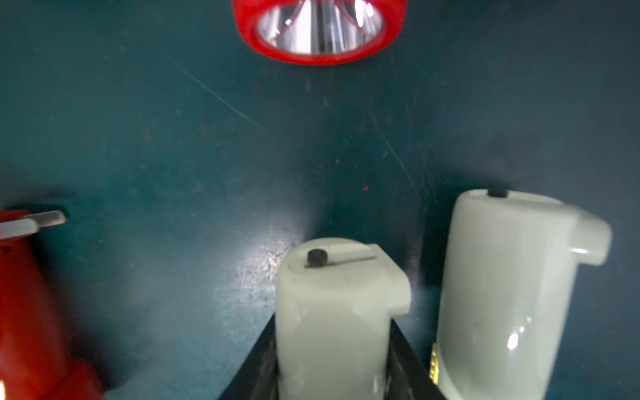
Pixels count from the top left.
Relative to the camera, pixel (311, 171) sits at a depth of 10 cm.
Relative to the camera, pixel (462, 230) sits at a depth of 8 cm.
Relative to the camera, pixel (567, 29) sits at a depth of 8 cm.
